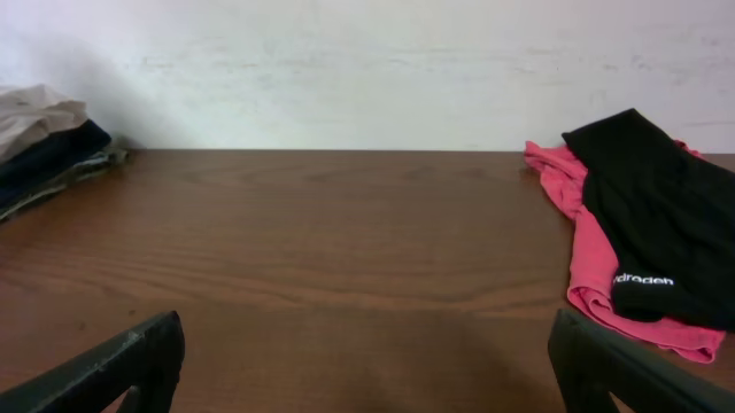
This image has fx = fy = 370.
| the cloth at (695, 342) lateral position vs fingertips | 24.1 centimeters to the right |
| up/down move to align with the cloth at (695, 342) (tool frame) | 13.2 centimeters down |
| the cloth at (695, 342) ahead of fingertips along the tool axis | 13.4 centimeters |
